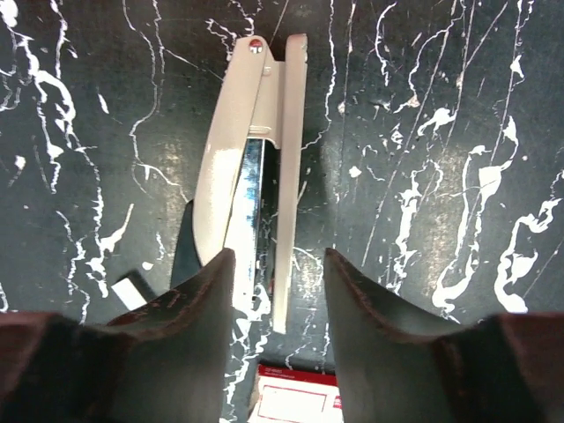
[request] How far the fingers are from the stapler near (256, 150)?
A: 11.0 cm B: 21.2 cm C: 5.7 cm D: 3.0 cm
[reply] C: 5.7 cm
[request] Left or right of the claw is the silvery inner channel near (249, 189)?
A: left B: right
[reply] A: left
